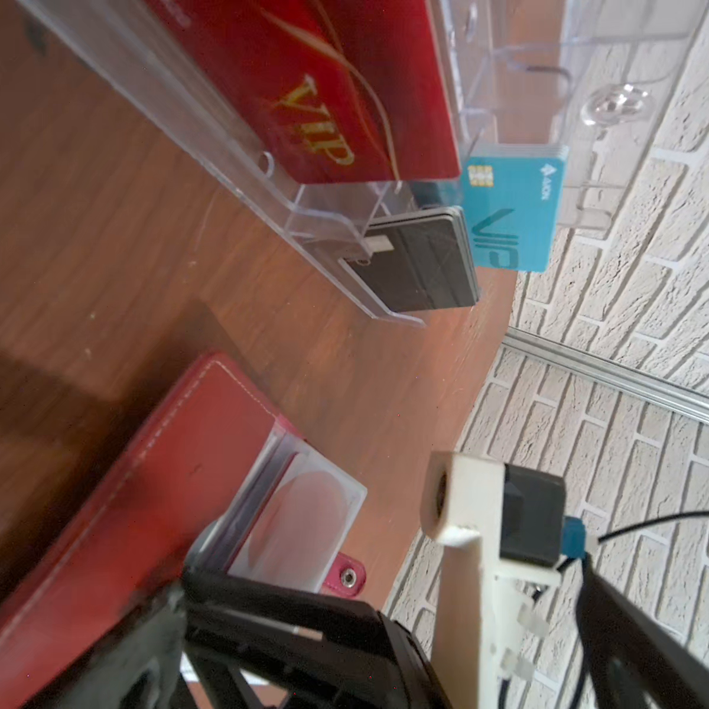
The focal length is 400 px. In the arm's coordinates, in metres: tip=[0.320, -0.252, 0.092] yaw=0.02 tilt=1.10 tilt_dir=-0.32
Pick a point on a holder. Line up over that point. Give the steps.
Holder: at (170, 480)
Where the gripper would land: (178, 474)
Error right in the image ≈ -0.003 m
Error up in the image ≈ 0.001 m
Image right, in the arm's axes = (cos(yaw), sin(yaw)) = (cos(0.02), sin(0.02)) = (1.000, 0.020)
Image up, in the arm's axes = (-sin(yaw), cos(yaw)) = (-0.020, 1.000)
Move = error right · image right + error up · image up = -0.003 · (1.000, 0.020) + 0.001 · (-0.020, 1.000) = (-0.003, 0.001) m
New position = tip + move = (0.320, -0.252) + (-0.003, 0.001) = (0.317, -0.251) m
Length of the move = √((-0.003)² + 0.001²) = 0.003 m
Lined up before moving (within 0.02 m)? 0.003 < 0.02, so yes
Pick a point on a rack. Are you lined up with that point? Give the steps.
Rack: at (316, 226)
Where the gripper would land: (178, 474)
Error right in the image ≈ 0.070 m
Error up in the image ≈ 0.043 m
Image right, in the arm's axes = (cos(yaw), sin(yaw)) = (cos(0.02), sin(0.02)) = (1.000, 0.020)
Image up, in the arm's axes = (-sin(yaw), cos(yaw)) = (-0.020, 1.000)
Move = error right · image right + error up · image up = 0.070 · (1.000, 0.020) + 0.043 · (-0.020, 1.000) = (0.069, 0.044) m
New position = tip + move = (0.320, -0.252) + (0.069, 0.044) = (0.389, -0.208) m
Length of the move = √(0.069² + 0.044²) = 0.082 m
Lined up (within 0.02 m)? 0.082 ≥ 0.02, so no
